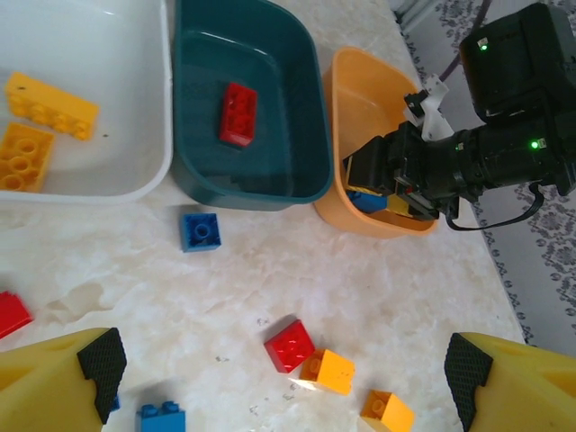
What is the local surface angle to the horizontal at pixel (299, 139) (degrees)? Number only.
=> 84
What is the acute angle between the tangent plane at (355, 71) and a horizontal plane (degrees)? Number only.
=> 78
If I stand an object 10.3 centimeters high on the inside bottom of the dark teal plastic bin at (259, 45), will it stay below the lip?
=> No.
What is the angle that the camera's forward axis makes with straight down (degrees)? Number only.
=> 36
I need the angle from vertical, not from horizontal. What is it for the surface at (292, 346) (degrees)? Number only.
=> 87
